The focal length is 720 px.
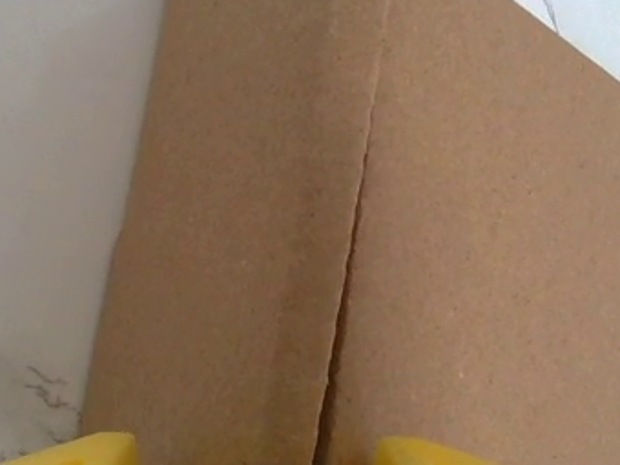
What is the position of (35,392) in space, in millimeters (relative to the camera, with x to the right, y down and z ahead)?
(-45, 26, 113)

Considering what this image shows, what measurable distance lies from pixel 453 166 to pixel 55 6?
70 millimetres

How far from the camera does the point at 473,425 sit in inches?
4.31

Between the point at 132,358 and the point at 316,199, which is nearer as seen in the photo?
the point at 316,199

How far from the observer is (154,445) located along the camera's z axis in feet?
0.324

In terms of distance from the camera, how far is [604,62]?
247mm

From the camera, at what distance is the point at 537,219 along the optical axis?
0.122 m

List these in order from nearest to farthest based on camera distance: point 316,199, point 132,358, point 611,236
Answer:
point 316,199, point 132,358, point 611,236

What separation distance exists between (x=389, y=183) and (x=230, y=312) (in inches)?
1.10

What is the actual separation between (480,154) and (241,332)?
0.158 feet

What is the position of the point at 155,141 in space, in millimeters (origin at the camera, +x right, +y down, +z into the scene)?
(-26, -15, 120)

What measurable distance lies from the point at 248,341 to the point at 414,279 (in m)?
0.026

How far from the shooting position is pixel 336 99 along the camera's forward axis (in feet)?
0.300

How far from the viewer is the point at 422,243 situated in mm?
103

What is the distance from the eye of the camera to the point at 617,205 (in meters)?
0.140

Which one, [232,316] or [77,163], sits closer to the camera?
[232,316]

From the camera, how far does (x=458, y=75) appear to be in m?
0.110

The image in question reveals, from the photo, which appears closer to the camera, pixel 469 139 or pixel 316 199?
pixel 316 199

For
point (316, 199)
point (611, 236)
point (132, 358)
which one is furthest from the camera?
point (611, 236)

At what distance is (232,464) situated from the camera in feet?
0.281

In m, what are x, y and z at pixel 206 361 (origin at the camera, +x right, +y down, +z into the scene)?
(-0.014, 0.017, 0.094)

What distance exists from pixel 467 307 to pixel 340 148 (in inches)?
1.37
